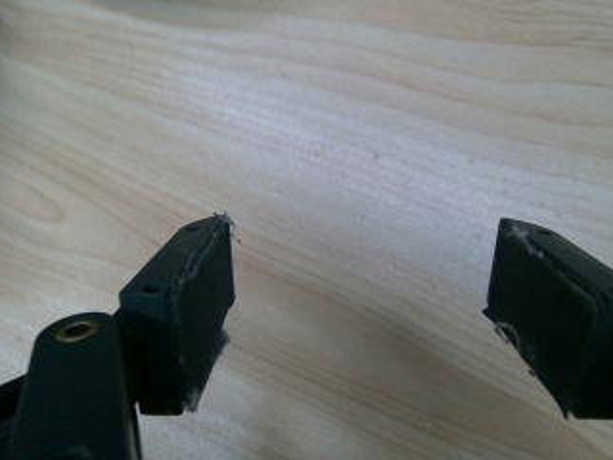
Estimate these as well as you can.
**Estimate the real-world distance between the spot at (466, 391) and the spot at (284, 418). (Unit: metres) Leave out the unit.**
0.055

**Under 0.068 m from the camera, the spot at (102, 20)? True or false?**
false

**Compare the depth of the spot at (284, 418) and the spot at (527, 112). Which is farther?**
spot at (527, 112)

